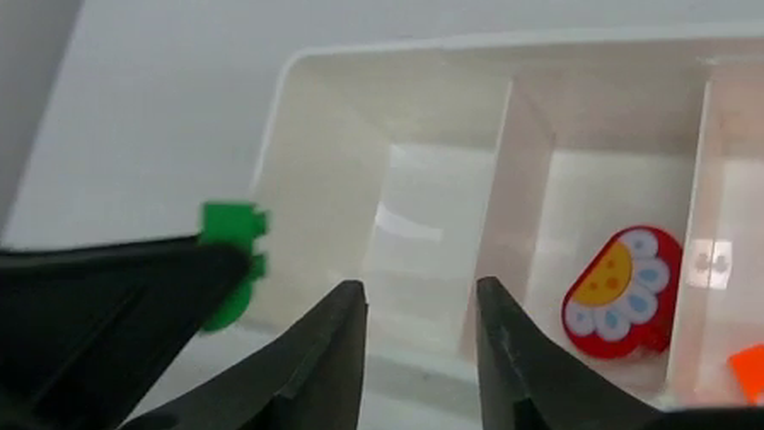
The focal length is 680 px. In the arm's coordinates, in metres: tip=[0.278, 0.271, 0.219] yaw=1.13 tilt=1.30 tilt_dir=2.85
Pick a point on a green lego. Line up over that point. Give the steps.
Green lego: at (229, 222)
Where the gripper would land: (637, 388)
Offset right in the image: about -0.098 m
Offset up in the image: about 0.047 m
Image right, in the arm's axes = (cos(yaw), sin(yaw)) = (cos(1.13), sin(1.13)) = (0.427, 0.904)
Image up, in the arm's axes = (-sin(yaw), cos(yaw)) = (-0.904, 0.427)
Move = offset right * image right + offset up * image up = -0.098 * (0.427, 0.904) + 0.047 * (-0.904, 0.427) = (-0.084, -0.069) m
Target = tip + move = (0.278, 0.271) + (-0.084, -0.069) = (0.194, 0.202) m
Length of the move = sqrt((-0.084)^2 + (-0.069)^2) = 0.109 m
Lined up already (within 0.02 m)? 0.109 >= 0.02, so no
